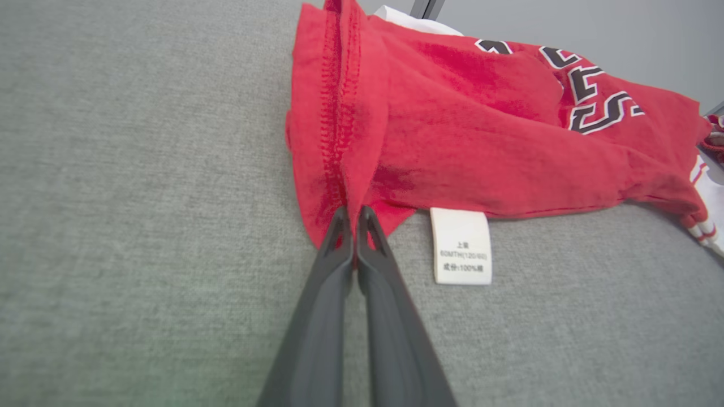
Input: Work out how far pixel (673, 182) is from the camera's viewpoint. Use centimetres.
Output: 17.0 centimetres.
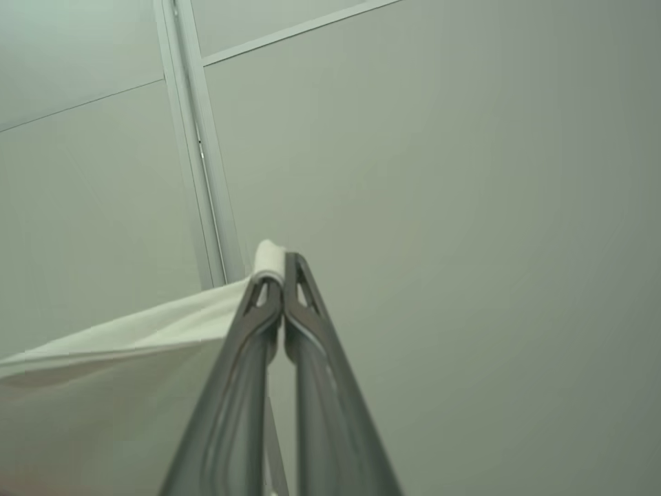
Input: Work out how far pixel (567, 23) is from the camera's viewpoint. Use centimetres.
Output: 58.3 centimetres.
